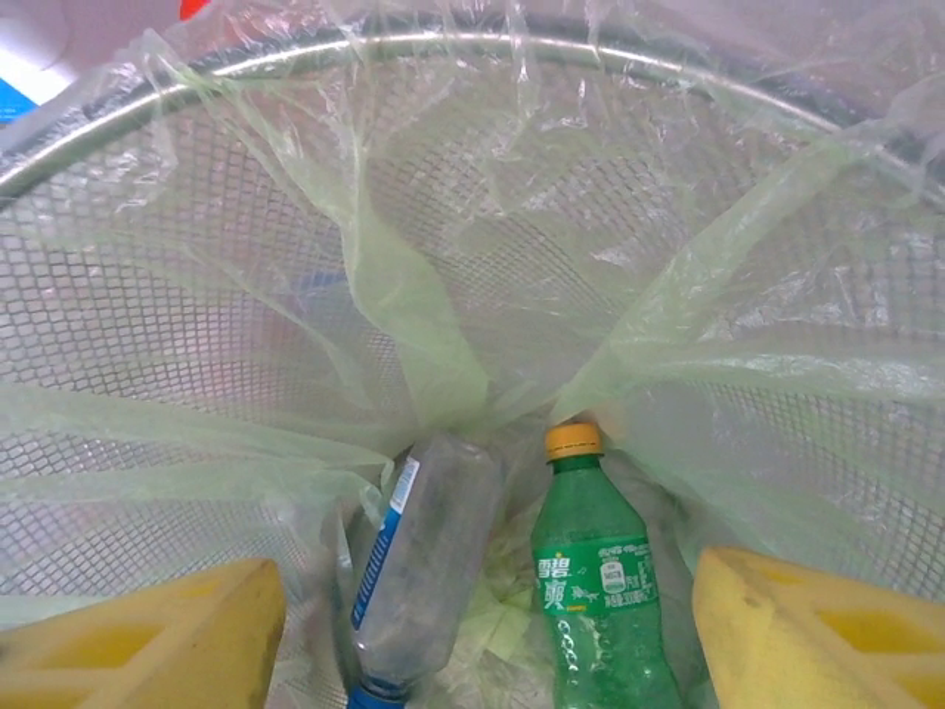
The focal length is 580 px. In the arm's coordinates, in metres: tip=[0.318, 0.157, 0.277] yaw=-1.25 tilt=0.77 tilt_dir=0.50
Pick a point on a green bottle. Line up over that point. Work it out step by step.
Green bottle: pixel (598, 576)
Going straight down, the gripper lands at: (560, 557)
Gap right in the picture: about 0.018 m
Gap up in the picture: about -0.009 m
Picture right, in the arm's axes = (cos(yaw), sin(yaw)) = (cos(-1.25), sin(-1.25)) = (0.315, -0.949)
Picture up, in the arm's axes = (-sin(yaw), cos(yaw)) = (0.949, 0.315)
Move = gap right * picture right + gap up * picture up = 0.018 * (0.315, -0.949) + (-0.009) * (0.949, 0.315) = (-0.003, -0.020) m
Goal = tip + move = (0.318, 0.157) + (-0.003, -0.020) = (0.315, 0.137) m
Distance to move = sqrt((-0.003)^2 + (-0.020)^2) = 0.02022 m
Lined up before moving (within 0.02 m)? 0.02022 >= 0.02, so no
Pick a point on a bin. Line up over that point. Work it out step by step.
Bin: pixel (443, 45)
Going straight down, the gripper lands at: (560, 557)
Gap right in the picture: about -0.001 m
Gap up in the picture: about 0.088 m
Picture right, in the arm's axes = (cos(yaw), sin(yaw)) = (cos(-1.25), sin(-1.25)) = (0.315, -0.949)
Picture up, in the arm's axes = (-sin(yaw), cos(yaw)) = (0.949, 0.315)
Move = gap right * picture right + gap up * picture up = -0.001 * (0.315, -0.949) + 0.088 * (0.949, 0.315) = (0.083, 0.029) m
Goal = tip + move = (0.318, 0.157) + (0.083, 0.029) = (0.401, 0.186) m
Distance to move = sqrt(0.083^2 + 0.029^2) = 0.088 m
Lined up before moving (within 0.02 m)? 0.088 >= 0.02, so no
